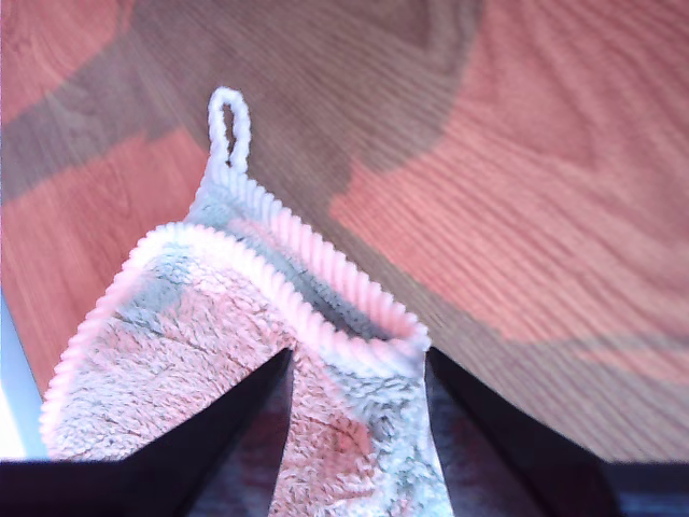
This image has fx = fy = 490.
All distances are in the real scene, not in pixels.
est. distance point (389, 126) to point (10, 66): 11.1 inches
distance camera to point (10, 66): 12.4 inches
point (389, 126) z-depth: 7.1 inches
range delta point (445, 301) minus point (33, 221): -4.8 inches
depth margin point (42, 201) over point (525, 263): 5.2 inches
